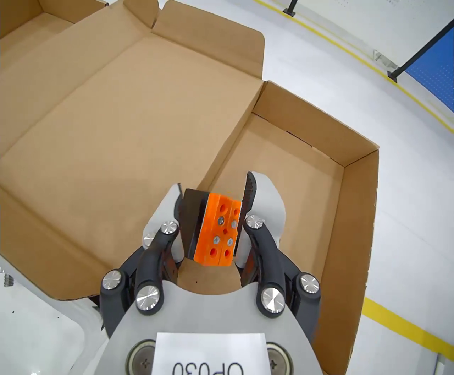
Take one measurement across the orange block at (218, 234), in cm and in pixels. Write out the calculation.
Real size ≈ 5.4 cm
Edge pixels: (211, 266), (227, 197)
Size in pixels = sqrt((227 - 211)^2 + (266 - 197)^2) = 71 px
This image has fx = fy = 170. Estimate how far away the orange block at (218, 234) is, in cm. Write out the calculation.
Distance = focal length * real size / size in pixels = 170 * 5.4 / 71 = 12.9 cm
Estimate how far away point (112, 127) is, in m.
0.194
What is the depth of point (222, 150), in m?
0.217
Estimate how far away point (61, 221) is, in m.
0.154
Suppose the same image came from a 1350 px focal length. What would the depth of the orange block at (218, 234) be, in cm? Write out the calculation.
Distance = focal length * real size / size in pixels = 1350 * 5.4 / 71 = 102.7 cm
